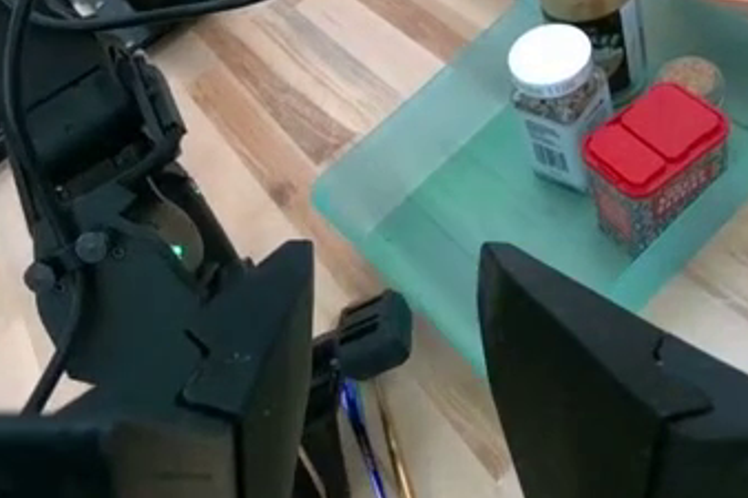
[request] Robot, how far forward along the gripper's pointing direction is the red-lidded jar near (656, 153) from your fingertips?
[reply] 24.7 centimetres
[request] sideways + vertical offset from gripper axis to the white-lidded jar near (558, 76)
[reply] 11.1 centimetres right, 4.4 centimetres down
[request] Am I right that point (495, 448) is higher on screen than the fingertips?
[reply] no
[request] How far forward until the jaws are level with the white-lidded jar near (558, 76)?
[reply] 28.3 centimetres
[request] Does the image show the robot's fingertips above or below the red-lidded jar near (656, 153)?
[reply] below
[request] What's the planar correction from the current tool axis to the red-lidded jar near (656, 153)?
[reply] 15.3 centimetres right, 7.5 centimetres down
